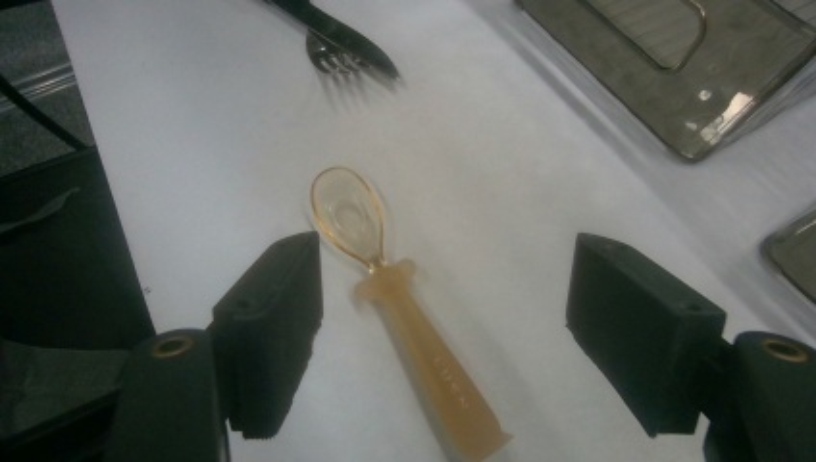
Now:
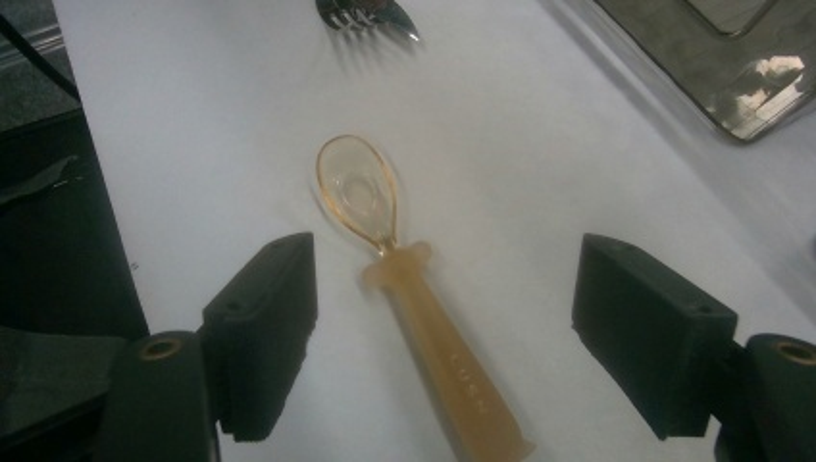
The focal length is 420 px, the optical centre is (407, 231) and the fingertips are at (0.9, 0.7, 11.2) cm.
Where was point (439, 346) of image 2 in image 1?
[424, 351]
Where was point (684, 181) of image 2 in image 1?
[641, 197]
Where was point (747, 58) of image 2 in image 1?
[688, 88]
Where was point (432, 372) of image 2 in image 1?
[418, 375]
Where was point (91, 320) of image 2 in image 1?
[99, 340]
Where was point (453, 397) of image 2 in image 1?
[437, 395]
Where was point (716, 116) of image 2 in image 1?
[667, 138]
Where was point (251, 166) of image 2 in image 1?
[250, 196]
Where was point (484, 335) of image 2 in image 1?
[465, 341]
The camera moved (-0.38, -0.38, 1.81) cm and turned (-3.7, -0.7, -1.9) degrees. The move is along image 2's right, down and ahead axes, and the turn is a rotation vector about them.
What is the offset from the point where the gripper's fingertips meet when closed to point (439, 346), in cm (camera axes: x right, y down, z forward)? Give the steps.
In image 1: (424, 351)
Lens distortion: small
Corrected for the turn = (424, 351) rotated by (3.7, 0.7, 1.9) degrees = (425, 323)
Disparity in y = 323 − 346 = -23 px
Pixels from centre = 323 − 231 = 92 px
Depth = (focal length × move down − pixels from centre × move ahead) ÷ disparity = (420 × (-0.38) − 92 × 1.81) ÷ (-23) = (-159.6 − 166.52) ÷ (-23) = -326.12 ÷ (-23) = 14.2 cm
Right of the camera = (x − centre x) × depth ÷ focal length = (439 − 407) × 14.2 ÷ 420 = 1.1 cm
Down from the camera = (y − centre y) × depth ÷ focal length = (346 − 231) × 14.2 ÷ 420 = 3.9 cm
From the fingertips = (right, down, depth) − fingertips = (1.1, 3.9, 14.2) − (0.9, 0.7, 11.2) = (0.2, 3.2, 3.0) cm
Between the fingers? no
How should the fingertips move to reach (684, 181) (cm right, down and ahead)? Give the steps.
In image 1: (641, 197)
Lens distortion: small
Corrected for the turn = (641, 197) rotated by (3.7, 0.7, 1.9) degrees = (651, 177)
Disparity in x = 651 − 684 = -33 px
Pixels from centre = 651 − 407 = 244 px
Depth = (focal length × move right − pixels from centre × move ahead) ÷ disparity = (420 × (-0.38) − 244 × 1.81) ÷ (-33) = (-159.6 − 441.64) ÷ (-33) = -601.24 ÷ (-33) = 18.2 cm
Right of the camera = (x − centre x) × depth ÷ focal length = (684 − 407) × 18.2 ÷ 420 = 12.0 cm
Down from the camera = (y − centre y) × depth ÷ focal length = (181 − 231) × 18.2 ÷ 420 = -2.2 cm
From the fingertips = (right, down, depth) − fingertips = (12.0, -2.2, 18.2) − (0.9, 0.7, 11.2) = (11.1, -2.9, 7.0) cm
Between the fingers? no
